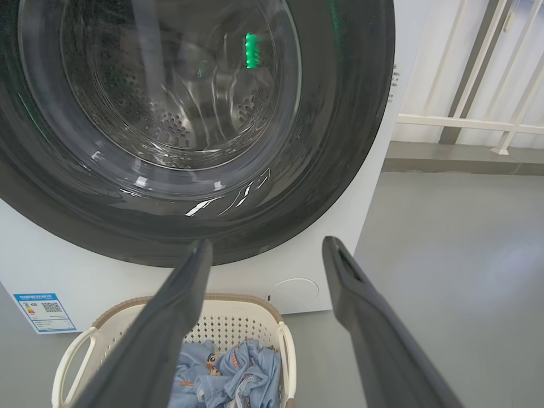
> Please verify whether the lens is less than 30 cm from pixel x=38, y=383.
Nope.
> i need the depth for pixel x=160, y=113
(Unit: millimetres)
376
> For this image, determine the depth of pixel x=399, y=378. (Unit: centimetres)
5.9
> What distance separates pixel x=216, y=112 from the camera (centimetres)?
38.2
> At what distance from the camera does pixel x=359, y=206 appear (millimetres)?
448
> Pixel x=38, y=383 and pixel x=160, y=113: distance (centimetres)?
48.1
